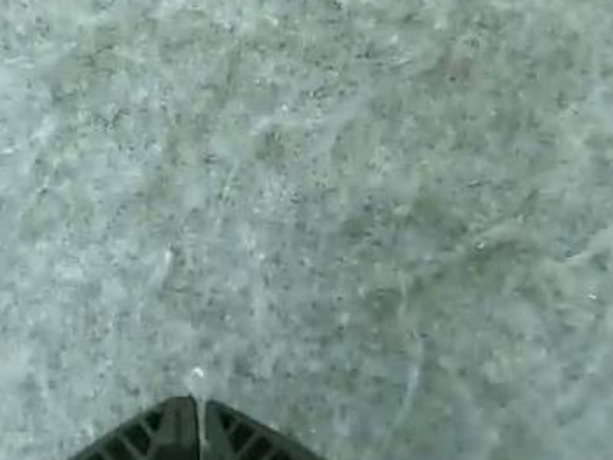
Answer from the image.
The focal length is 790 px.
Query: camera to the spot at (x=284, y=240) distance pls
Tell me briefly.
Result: Looks like 15.9 cm.
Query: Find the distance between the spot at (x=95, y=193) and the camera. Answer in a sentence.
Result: It's 15.7 cm away.
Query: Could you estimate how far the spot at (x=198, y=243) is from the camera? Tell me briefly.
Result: Roughly 15.7 cm from the viewpoint.
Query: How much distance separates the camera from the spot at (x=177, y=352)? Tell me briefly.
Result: Maybe 15.2 cm.
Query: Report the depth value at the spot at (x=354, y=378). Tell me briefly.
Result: Roughly 15.5 cm.
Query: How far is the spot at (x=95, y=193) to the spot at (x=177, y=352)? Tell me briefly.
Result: Approximately 3.6 cm.
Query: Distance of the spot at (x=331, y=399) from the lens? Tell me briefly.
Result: Close to 15.3 cm.
